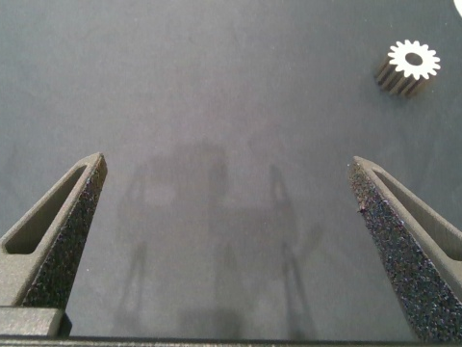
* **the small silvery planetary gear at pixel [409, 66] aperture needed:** 3.9 cm
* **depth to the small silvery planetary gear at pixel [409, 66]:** 25.5 cm
